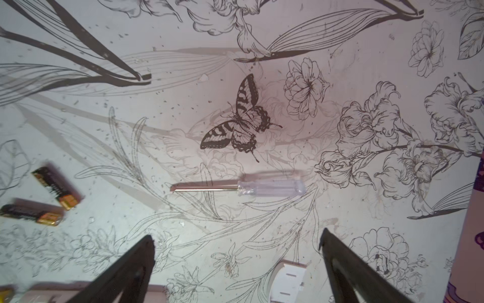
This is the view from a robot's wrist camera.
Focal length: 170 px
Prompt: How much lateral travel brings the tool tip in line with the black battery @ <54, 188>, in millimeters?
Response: left: 163 mm

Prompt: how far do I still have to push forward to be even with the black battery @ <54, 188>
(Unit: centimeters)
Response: around 6.2 cm

